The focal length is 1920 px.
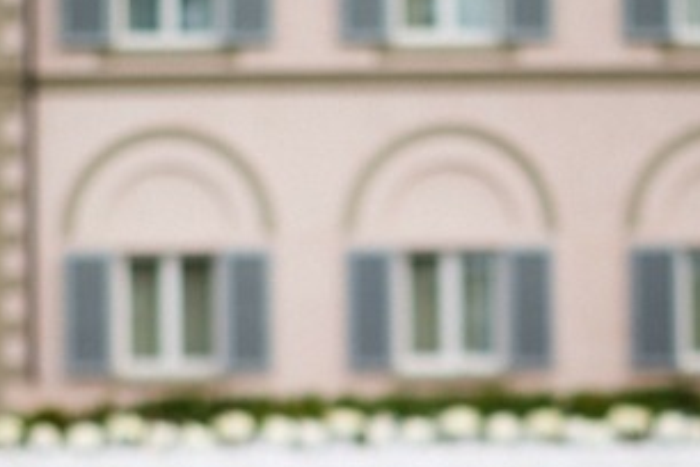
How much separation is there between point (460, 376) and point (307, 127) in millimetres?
2876

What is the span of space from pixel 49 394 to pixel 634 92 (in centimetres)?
648

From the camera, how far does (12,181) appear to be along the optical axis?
1876 centimetres

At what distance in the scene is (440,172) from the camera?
19.0 m

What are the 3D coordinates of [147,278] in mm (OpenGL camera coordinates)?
(-1996, -441, -18915)

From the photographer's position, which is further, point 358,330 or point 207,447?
point 358,330

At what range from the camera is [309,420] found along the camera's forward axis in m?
17.8

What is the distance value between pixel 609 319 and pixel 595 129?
188cm

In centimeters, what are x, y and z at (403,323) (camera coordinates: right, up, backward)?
(53, -89, -1885)

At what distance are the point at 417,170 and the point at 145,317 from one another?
304 cm

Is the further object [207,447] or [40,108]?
[40,108]

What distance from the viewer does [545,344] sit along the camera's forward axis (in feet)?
61.3

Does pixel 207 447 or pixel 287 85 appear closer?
pixel 207 447

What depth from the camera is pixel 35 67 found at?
747 inches

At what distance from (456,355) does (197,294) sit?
262 cm

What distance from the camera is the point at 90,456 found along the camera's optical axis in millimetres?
14707

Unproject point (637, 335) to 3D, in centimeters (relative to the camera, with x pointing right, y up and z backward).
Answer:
(281, -100, -1870)

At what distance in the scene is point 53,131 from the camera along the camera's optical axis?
62.0ft

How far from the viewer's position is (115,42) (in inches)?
750

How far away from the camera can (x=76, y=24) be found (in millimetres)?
18944

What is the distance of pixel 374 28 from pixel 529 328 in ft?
10.9
